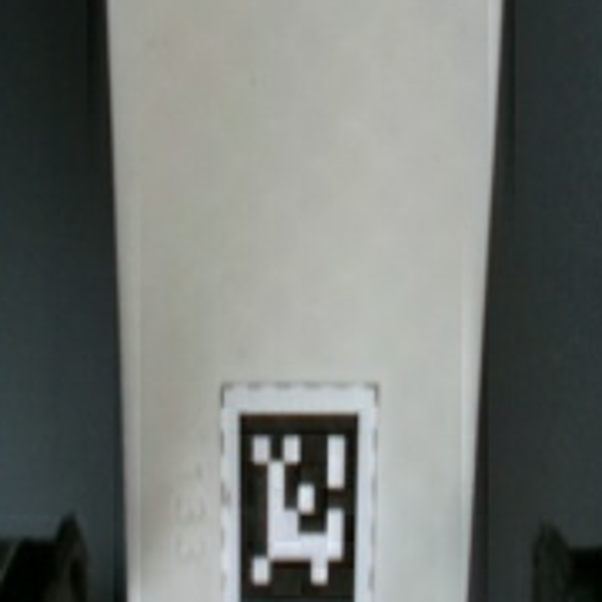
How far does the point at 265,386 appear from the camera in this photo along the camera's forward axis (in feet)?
0.283

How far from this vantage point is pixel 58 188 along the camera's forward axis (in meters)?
0.110

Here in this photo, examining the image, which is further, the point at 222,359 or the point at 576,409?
the point at 576,409

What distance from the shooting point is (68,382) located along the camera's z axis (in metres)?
0.116

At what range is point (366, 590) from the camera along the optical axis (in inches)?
3.61

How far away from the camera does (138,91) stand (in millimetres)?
79

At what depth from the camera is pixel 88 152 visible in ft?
0.359

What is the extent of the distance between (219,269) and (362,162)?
0.080ft

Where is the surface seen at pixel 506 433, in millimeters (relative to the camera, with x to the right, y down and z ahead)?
(47, 17, 123)

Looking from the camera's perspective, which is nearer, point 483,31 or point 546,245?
point 483,31

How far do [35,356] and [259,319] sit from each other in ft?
0.197

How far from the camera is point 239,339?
3.34 inches

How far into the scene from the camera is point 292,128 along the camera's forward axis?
8.1cm

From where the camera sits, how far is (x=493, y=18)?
0.268ft

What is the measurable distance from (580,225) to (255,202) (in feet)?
0.250

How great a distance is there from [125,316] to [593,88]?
9.8cm

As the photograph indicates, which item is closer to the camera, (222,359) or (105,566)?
(222,359)

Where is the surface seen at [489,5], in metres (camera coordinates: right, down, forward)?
(0.029, -0.025, 0.081)

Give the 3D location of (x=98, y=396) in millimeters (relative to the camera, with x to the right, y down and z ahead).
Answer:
(-45, 12, 116)

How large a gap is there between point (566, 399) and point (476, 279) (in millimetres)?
51

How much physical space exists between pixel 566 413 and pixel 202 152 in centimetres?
9.1
